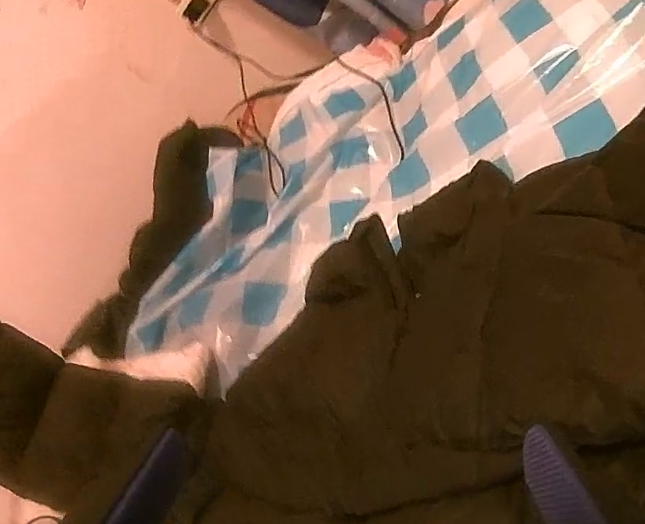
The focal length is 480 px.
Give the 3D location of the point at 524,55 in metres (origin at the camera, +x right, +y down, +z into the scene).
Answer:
(0.222, -0.238, 0.474)

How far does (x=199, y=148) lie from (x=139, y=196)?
39.7 cm

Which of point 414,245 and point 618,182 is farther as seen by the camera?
point 414,245

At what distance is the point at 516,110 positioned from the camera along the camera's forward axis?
458 mm

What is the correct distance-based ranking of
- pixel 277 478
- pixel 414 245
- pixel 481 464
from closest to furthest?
pixel 481 464, pixel 277 478, pixel 414 245

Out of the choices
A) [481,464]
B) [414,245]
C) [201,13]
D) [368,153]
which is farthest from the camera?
[201,13]

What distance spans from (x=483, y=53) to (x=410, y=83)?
0.506 feet

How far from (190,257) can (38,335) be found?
1.316 ft

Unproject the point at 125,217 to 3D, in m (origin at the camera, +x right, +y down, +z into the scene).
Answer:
(-0.440, -0.105, 1.015)

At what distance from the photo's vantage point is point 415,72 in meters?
0.671

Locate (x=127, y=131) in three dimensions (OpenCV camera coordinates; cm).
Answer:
(-48.4, -32.9, 109.8)

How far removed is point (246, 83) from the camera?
3.784ft

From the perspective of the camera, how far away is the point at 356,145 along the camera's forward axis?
2.203 ft

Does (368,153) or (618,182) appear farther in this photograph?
(368,153)

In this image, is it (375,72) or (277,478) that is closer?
(277,478)

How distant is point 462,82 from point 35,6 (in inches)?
48.07

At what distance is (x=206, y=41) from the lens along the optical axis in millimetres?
1097

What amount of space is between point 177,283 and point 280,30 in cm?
68.4

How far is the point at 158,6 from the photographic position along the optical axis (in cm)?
104.4

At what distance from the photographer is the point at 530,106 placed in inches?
17.35

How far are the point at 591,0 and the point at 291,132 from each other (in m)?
0.462

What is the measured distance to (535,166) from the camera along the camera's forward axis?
401 millimetres

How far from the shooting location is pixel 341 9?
90.0cm
